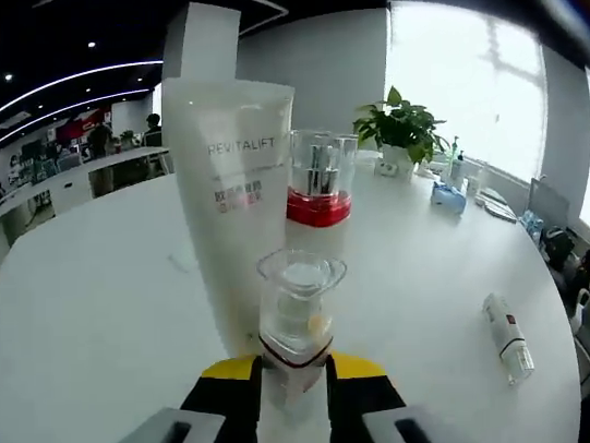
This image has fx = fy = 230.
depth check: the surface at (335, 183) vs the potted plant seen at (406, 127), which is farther potted plant seen at (406, 127)
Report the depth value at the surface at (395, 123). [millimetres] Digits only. 764
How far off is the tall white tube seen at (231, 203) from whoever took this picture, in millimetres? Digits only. 91
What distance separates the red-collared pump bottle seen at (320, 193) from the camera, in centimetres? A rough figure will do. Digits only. 13
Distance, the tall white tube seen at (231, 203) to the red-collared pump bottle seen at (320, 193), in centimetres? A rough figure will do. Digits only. 5
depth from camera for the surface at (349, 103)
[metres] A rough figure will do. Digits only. 2.24
